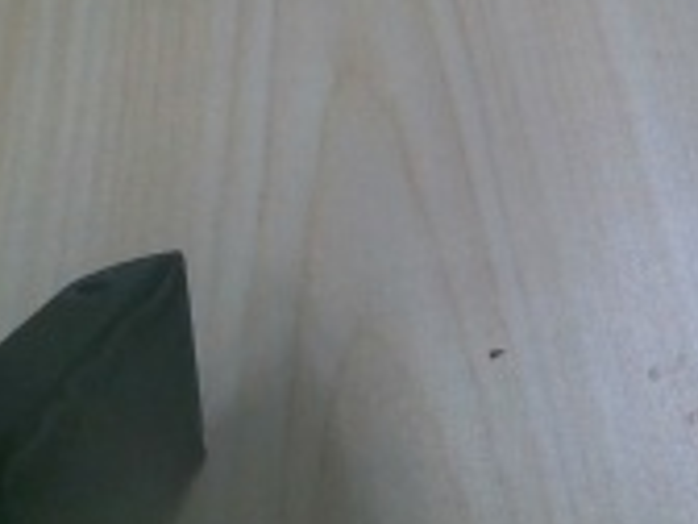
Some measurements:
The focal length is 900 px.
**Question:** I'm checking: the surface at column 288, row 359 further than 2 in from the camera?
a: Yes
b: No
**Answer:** a

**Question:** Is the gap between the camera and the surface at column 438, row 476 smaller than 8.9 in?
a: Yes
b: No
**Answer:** a

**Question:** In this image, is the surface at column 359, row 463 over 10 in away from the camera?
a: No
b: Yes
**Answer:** a

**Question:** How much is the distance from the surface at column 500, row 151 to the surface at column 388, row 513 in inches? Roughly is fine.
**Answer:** 2 in

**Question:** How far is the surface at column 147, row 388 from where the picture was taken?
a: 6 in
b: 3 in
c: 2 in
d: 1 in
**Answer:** b

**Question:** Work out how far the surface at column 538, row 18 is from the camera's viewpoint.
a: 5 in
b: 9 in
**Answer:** a

